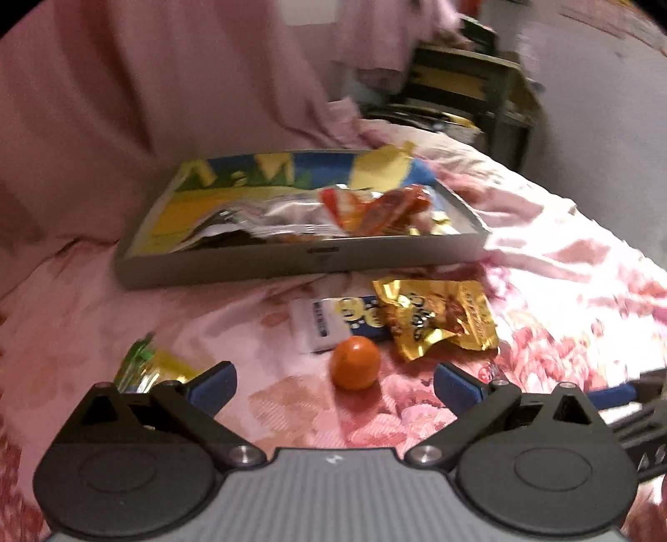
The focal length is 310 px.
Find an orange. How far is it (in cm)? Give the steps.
Position in the image: (355, 358)
Opposite edges: (354, 336), (354, 390)
Apparent span = 390 - 336 = 54 px
Real span ≈ 3.4 cm
Depth = focal length * real span / apparent span = 310 * 3.4 / 54 = 19.5 cm
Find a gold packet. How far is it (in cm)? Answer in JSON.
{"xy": [425, 313], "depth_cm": 21.9}
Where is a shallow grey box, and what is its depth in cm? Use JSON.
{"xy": [204, 266], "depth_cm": 23.6}
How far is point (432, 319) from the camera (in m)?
0.219
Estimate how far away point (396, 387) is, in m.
0.199
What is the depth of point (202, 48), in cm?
34.1
